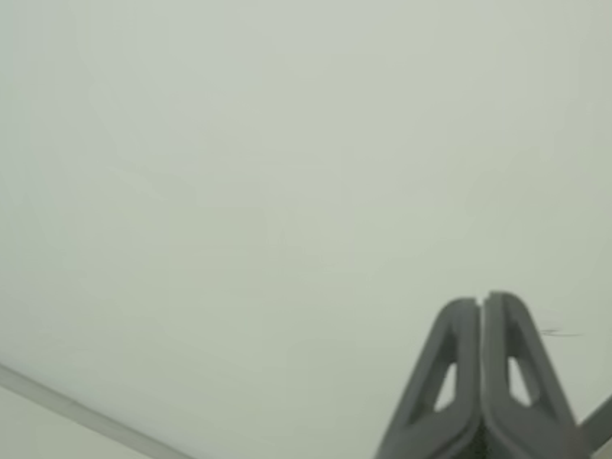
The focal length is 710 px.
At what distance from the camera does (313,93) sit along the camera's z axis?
2.618 ft

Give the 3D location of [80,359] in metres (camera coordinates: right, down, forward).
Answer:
(-0.298, 0.177, 1.016)

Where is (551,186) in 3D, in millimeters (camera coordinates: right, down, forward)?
(273, -52, 787)

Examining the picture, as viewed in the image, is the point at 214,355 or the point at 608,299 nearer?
the point at 608,299

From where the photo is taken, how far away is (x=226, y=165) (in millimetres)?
854

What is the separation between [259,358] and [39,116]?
0.371m

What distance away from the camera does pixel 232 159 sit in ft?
2.786

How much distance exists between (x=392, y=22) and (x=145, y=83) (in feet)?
0.884

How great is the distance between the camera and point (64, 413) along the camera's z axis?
3.487ft

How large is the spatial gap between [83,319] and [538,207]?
1.948 feet

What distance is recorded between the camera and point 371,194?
834 millimetres

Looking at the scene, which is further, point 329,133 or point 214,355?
point 214,355

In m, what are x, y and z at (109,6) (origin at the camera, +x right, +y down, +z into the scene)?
(-0.189, -0.216, 0.806)

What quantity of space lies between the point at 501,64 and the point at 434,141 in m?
0.105

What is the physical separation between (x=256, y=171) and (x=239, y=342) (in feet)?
0.776

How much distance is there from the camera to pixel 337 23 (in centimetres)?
76.3

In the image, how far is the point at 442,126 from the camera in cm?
78.4

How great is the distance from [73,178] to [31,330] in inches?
9.36

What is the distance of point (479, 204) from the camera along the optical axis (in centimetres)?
81.2

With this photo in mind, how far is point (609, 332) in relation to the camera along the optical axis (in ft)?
2.774
